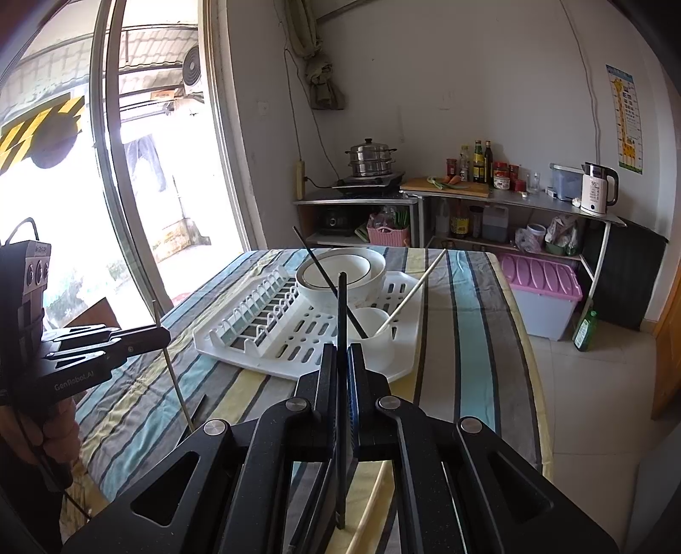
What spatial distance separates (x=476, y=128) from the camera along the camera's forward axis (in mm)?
1177

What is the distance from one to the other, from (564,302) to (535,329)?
0.238 meters

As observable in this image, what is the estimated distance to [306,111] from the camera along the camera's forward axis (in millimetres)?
1407

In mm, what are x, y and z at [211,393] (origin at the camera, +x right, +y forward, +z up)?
(-188, 331, -159)

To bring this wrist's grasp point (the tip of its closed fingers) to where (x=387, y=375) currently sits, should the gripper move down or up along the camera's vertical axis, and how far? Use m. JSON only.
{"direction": "down", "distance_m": 0.074}

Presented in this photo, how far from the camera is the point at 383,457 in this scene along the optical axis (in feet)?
0.219

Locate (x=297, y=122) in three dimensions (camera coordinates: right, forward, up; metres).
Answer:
(-0.253, 1.368, 0.997)

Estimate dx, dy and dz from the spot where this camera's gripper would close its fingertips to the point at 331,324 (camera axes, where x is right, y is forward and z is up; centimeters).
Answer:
(-1.3, 30.6, -2.7)

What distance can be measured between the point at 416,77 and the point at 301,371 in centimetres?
172.1

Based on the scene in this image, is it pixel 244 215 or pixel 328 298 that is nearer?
pixel 328 298

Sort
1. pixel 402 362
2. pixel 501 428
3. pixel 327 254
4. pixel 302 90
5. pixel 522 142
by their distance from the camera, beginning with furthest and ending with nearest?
pixel 302 90 → pixel 522 142 → pixel 327 254 → pixel 402 362 → pixel 501 428

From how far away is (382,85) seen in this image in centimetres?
130.7

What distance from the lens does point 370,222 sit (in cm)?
143.1

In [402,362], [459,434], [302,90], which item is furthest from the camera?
[302,90]

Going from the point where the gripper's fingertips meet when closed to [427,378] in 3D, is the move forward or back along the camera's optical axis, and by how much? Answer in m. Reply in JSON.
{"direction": "forward", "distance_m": 0.186}

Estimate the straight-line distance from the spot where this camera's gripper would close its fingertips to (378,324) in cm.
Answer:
21.1

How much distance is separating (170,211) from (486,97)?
135.79 inches

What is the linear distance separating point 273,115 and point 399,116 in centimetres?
77.8

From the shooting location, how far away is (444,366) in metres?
0.324

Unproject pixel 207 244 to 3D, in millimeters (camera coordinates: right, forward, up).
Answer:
(-1732, 3132, 550)

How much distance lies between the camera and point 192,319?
1.678 feet

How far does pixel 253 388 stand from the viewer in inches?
13.28

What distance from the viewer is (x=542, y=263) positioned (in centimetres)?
118.2

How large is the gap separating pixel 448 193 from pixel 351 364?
1197mm

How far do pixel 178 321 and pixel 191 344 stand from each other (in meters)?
0.119

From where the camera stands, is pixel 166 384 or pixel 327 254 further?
pixel 327 254

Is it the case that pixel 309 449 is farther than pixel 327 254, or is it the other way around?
pixel 327 254
